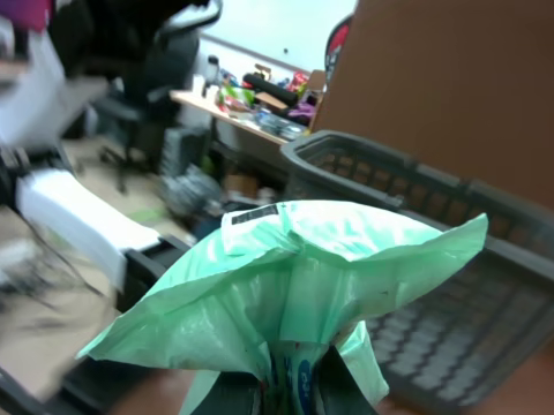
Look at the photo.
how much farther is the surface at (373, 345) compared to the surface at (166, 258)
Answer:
0.106 m
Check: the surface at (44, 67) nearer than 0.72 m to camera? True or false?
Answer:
true
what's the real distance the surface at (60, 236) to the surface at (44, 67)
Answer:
0.199 m
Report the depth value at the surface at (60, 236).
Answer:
0.465 m
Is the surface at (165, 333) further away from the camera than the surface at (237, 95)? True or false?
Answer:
false
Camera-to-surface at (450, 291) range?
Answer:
0.436 m
